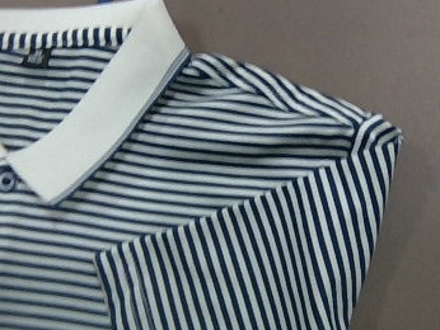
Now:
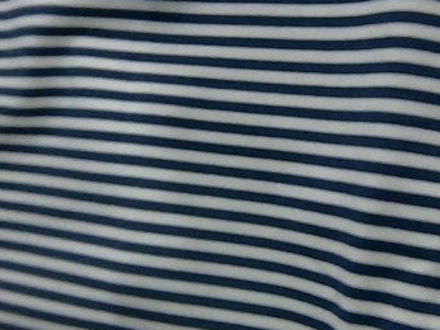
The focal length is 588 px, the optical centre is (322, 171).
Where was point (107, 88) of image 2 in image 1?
out of view
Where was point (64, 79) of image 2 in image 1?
out of view
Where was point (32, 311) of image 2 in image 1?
out of view
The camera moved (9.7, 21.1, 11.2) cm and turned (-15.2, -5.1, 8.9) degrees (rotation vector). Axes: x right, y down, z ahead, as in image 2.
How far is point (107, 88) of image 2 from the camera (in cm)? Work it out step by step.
Match in image 1: out of view, so can't triangulate
Depth by eye ≈ 20.1 cm
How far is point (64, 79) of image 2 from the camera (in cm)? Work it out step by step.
Match in image 1: out of view, so can't triangulate
Depth by eye ≈ 20.3 cm
